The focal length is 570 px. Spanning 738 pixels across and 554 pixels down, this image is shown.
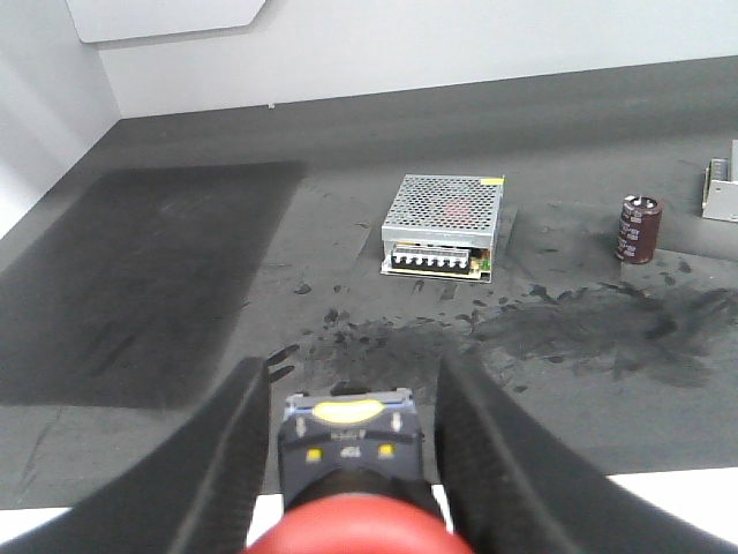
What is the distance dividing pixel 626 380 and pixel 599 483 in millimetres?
350

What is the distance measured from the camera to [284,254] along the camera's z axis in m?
0.566

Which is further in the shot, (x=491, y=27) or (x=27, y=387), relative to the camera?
(x=491, y=27)

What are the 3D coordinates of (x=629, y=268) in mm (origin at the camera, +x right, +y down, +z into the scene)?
(232, 14, 488)

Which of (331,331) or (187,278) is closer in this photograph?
(331,331)

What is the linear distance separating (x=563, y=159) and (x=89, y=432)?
559 mm

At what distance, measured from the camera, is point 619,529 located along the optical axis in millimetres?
64

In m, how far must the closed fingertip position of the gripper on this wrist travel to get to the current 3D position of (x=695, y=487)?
0.262

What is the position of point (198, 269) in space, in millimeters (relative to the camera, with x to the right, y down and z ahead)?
(-153, 17, 560)

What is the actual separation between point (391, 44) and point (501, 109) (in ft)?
0.705

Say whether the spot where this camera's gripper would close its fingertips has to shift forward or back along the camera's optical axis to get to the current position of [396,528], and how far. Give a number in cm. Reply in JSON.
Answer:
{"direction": "back", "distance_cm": 4.0}

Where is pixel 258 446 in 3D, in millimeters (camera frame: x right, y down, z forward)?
(-17, 35, 103)

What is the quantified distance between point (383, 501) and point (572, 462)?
2.7 cm

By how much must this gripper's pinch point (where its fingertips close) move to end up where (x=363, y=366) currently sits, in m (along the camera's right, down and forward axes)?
(0.006, 0.055, 0.302)

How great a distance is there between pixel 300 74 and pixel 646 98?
523mm

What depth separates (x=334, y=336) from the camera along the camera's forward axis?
0.453m

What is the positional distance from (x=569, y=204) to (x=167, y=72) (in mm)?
683

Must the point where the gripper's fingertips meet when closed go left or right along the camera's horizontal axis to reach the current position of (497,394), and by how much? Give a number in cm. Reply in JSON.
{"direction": "right", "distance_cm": 2.5}

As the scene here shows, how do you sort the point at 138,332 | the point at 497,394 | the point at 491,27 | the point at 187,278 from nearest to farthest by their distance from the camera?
the point at 497,394, the point at 138,332, the point at 187,278, the point at 491,27

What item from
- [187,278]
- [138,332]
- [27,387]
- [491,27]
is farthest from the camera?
[491,27]

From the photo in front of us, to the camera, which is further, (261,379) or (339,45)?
(339,45)

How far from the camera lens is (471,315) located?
1.501ft

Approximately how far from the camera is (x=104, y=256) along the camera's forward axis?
601 millimetres

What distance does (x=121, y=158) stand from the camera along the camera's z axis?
83.3 centimetres

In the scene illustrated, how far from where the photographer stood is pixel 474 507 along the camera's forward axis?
94 millimetres

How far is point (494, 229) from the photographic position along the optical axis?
1.599ft

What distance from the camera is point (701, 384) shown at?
1.234 ft
